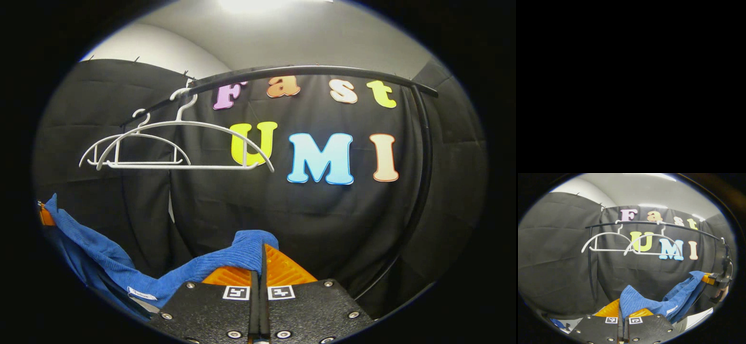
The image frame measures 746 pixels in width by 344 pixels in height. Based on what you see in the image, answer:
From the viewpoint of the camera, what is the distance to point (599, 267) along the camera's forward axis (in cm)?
110.4

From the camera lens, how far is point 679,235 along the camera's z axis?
3.212 feet

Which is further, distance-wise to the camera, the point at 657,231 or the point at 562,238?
the point at 657,231

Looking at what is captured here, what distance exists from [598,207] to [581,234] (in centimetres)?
77.7

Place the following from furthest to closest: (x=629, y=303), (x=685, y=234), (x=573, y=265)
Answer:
1. (x=685, y=234)
2. (x=573, y=265)
3. (x=629, y=303)

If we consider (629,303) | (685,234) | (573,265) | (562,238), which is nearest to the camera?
(629,303)

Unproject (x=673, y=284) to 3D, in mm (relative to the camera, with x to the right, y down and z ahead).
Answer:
(598, 408, 894)

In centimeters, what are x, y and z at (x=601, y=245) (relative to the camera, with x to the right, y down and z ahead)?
(-47.8, -24.1, 109.3)

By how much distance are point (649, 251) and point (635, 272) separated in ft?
1.293

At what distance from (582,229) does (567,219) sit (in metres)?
0.292

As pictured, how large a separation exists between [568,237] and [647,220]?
117.0cm

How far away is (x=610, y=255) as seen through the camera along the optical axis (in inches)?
41.96

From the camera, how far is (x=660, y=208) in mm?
1027

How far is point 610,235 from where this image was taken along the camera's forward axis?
3.570 ft

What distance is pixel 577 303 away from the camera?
0.659 m

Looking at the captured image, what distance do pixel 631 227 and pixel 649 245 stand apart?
41.1cm

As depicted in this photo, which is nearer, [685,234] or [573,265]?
[573,265]

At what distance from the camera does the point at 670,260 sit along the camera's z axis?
0.936 meters

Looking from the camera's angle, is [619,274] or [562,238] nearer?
[562,238]

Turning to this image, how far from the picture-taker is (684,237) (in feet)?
3.126

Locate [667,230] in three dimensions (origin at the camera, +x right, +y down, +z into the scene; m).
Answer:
(0.569, -0.488, 1.019)

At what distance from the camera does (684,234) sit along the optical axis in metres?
0.952

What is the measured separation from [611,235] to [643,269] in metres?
0.730
